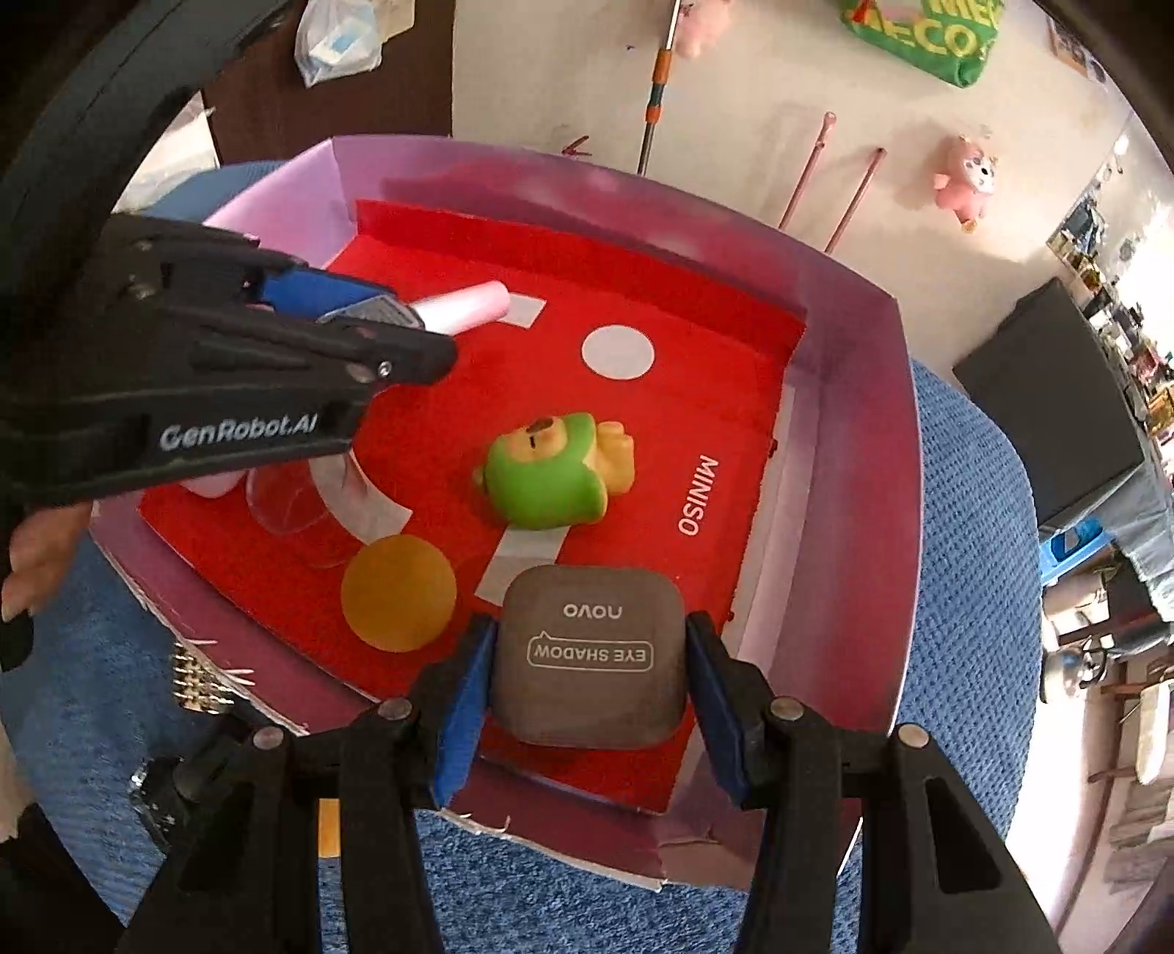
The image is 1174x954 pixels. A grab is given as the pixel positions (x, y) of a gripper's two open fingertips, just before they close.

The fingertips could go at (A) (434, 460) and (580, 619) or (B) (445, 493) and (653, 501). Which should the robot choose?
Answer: B

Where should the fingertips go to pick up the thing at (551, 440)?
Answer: [[433, 487], [665, 493]]

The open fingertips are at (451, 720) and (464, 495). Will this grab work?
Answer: No

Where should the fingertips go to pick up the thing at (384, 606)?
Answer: [[355, 670], [459, 531]]

